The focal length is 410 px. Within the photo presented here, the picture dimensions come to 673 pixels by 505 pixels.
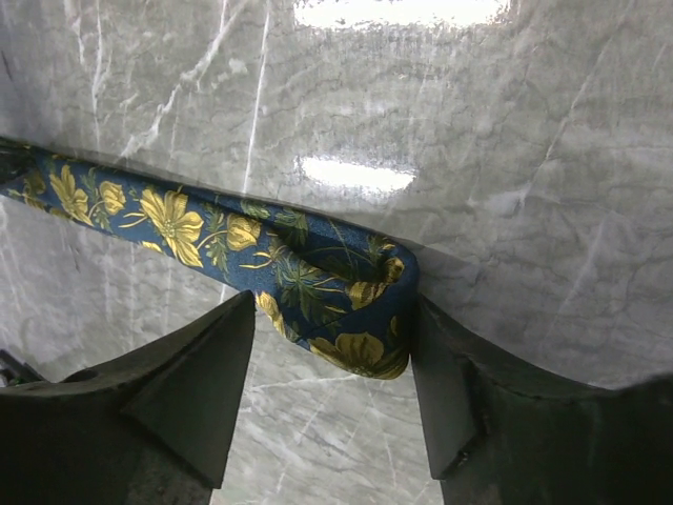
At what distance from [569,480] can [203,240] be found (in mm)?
163

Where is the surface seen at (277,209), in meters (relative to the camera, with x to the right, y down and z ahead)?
(-0.027, -0.016, 0.165)

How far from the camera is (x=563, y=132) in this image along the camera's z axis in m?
0.10

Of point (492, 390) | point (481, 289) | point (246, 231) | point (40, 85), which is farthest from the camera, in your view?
point (40, 85)

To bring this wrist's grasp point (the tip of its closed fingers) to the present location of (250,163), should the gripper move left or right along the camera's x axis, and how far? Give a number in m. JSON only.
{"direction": "left", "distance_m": 0.033}

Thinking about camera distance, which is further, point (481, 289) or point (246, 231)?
point (246, 231)

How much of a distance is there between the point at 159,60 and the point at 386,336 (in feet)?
0.48

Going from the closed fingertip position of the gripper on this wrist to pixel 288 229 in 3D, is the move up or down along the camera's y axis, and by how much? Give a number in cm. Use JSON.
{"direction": "up", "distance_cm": 2.6}

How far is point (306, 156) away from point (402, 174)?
0.04 m

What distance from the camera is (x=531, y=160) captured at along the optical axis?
4.34 inches

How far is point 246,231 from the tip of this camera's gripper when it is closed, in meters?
0.04

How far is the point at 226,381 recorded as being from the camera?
117mm

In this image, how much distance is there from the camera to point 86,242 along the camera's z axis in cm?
28.8

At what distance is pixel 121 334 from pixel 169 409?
282mm

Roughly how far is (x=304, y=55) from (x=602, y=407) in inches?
5.07

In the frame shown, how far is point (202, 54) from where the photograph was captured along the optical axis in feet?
0.52

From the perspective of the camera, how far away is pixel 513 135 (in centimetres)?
11.0

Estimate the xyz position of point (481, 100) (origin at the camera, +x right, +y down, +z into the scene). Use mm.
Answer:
(37, -40, 111)

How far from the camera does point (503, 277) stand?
12.8 centimetres

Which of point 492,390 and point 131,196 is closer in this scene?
point 492,390

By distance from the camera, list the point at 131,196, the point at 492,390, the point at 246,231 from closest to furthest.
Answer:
the point at 492,390 → the point at 246,231 → the point at 131,196

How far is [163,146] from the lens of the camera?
0.20 m

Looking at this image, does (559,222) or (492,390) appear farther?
(559,222)

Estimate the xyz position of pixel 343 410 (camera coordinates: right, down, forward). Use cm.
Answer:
(-0.1, 7.8, 20.1)

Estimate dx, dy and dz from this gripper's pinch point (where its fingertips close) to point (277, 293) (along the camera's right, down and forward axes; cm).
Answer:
(-1.9, -0.3, 0.2)

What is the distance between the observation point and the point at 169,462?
0.265ft
